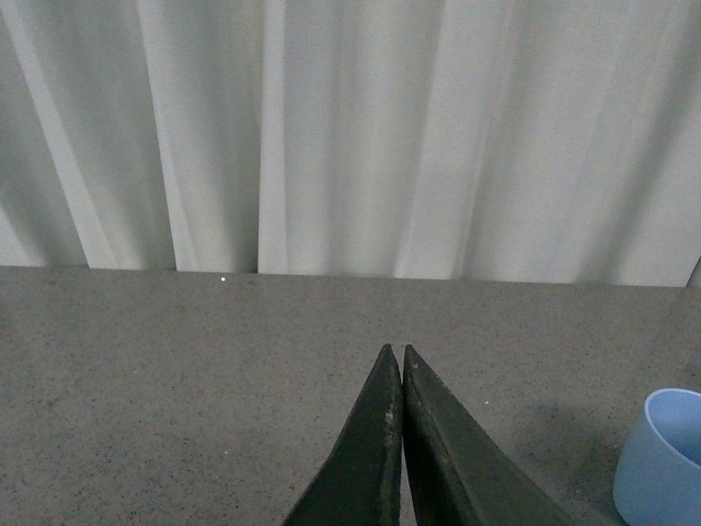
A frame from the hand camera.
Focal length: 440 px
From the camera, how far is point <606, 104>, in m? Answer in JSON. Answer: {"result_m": 0.511}
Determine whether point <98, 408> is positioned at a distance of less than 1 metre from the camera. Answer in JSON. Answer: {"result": true}
